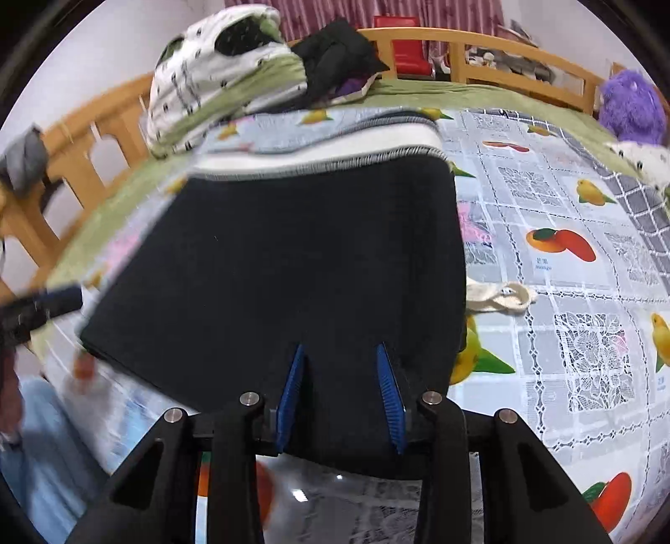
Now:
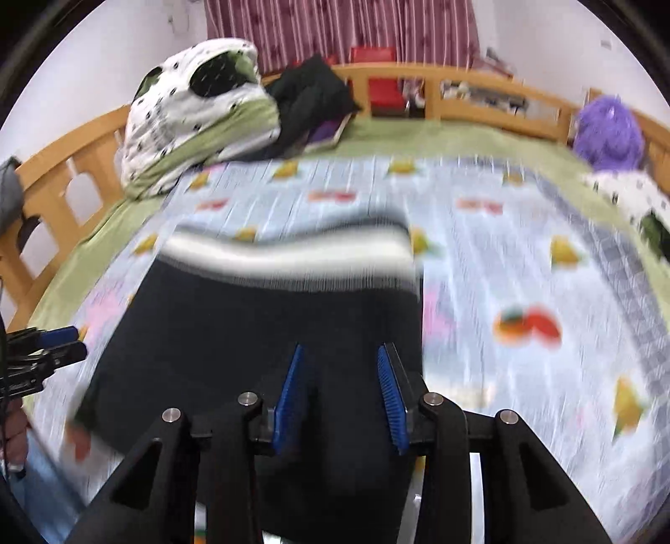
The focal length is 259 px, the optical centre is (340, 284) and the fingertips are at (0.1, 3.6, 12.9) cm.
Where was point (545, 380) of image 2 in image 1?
[584, 296]
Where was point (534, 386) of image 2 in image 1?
[574, 301]
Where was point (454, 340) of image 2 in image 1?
[489, 247]
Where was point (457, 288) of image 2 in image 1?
[488, 206]
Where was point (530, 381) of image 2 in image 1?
[569, 294]
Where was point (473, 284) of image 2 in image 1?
[504, 204]
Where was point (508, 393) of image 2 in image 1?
[549, 300]
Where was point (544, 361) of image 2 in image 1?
[580, 276]
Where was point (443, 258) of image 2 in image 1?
[472, 184]
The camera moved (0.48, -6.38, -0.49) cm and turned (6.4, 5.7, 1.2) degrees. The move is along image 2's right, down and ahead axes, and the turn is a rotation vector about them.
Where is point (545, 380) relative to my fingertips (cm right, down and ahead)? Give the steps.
In image 1: (584, 296)
Lens distortion: too large to triangulate
Depth ≈ 16.6 cm
Right of the camera ≈ 18.5 cm
Down from the camera ≈ 8.7 cm
From the fingertips = (right, down, depth) - fingertips = (18.5, 8.7, 16.6) - (0.1, 3.6, 12.9) = (18.4, 5.1, 3.7) cm
Is that point where the fingertips would close? no
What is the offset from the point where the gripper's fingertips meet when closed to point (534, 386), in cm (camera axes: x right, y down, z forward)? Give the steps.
In image 1: (574, 301)
Lens distortion: too large to triangulate
Depth ≈ 16.5 cm
Right of the camera ≈ 16.9 cm
Down from the camera ≈ 8.9 cm
From the fingertips = (right, down, depth) - fingertips = (16.9, 8.9, 16.5) - (0.1, 3.6, 12.9) = (16.8, 5.3, 3.6) cm
Is that point where the fingertips would close? no
